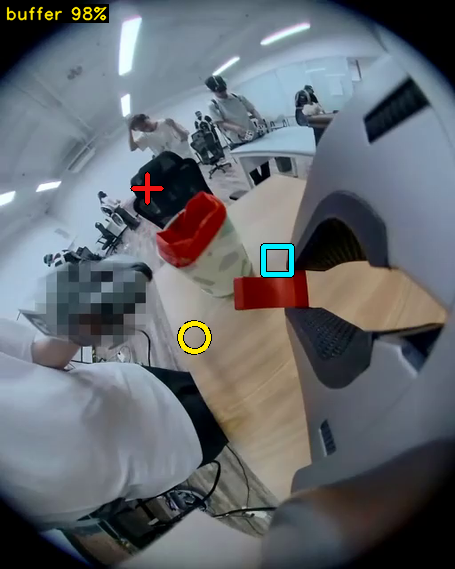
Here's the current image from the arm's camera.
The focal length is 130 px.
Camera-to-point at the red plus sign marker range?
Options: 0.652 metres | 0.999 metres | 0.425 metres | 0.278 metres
0.652 metres
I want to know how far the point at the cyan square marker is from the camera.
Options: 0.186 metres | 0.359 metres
0.359 metres
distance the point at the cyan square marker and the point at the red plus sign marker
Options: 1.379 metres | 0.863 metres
0.863 metres
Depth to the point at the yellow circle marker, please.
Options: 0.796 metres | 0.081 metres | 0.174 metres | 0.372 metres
0.372 metres
